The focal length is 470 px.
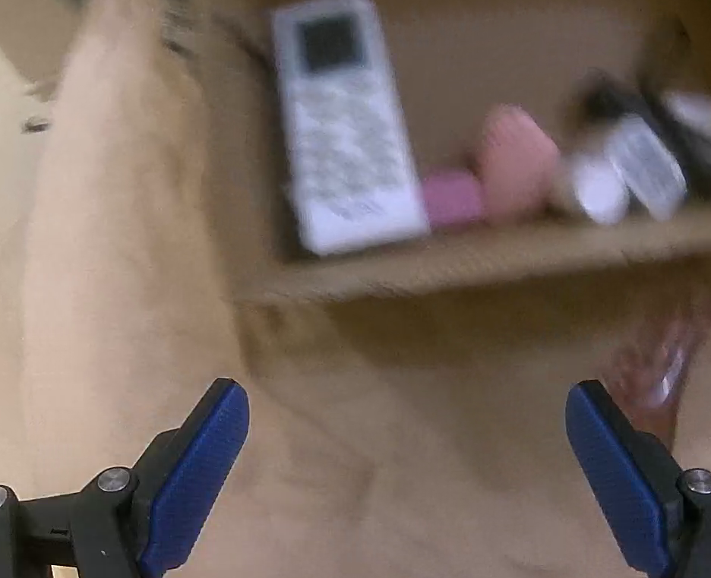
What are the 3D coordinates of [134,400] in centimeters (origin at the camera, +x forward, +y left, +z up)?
(21.9, 11.5, -5.9)

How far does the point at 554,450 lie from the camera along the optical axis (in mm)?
191

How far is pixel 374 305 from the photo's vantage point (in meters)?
0.218

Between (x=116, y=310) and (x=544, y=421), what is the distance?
0.224 meters

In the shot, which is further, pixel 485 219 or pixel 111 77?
pixel 111 77

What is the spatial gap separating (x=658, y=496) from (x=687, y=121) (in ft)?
0.679

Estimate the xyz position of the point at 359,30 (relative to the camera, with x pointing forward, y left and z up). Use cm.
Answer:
(18.9, 0.1, 11.6)

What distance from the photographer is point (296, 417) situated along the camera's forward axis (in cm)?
20.9

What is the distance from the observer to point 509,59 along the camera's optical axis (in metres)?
0.209

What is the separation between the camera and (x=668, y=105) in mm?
188

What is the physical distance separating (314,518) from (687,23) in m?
0.335

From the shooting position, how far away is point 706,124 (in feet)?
0.599

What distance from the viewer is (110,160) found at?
0.859 feet

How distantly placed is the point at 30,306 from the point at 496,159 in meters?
0.278

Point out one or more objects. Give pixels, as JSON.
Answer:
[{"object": "cardboard box", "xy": [535, 263]}]

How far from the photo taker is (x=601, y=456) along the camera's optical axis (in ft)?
0.287

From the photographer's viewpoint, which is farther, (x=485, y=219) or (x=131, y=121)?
(x=131, y=121)
